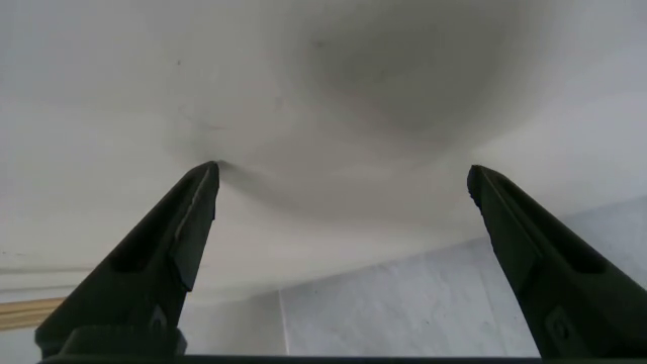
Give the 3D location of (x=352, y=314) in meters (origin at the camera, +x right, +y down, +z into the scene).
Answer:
(0.077, 0.339, 0.827)

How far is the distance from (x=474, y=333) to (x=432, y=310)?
9.0cm

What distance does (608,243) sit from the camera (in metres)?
0.515

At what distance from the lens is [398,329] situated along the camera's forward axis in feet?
2.425

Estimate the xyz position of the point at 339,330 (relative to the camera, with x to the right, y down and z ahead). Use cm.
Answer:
(4.5, 38.5, 84.4)

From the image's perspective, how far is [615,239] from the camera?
510 millimetres

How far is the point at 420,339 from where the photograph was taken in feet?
2.309

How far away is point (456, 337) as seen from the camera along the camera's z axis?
65.4 centimetres

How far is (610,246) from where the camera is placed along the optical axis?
0.513 meters

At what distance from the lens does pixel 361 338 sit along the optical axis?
2.628 ft

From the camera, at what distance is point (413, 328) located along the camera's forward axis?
2.349 ft

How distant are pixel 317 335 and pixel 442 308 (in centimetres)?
35.8

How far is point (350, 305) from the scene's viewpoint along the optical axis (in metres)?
0.806

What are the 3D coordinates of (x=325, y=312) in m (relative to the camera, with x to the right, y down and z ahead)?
(0.009, 0.334, 0.828)
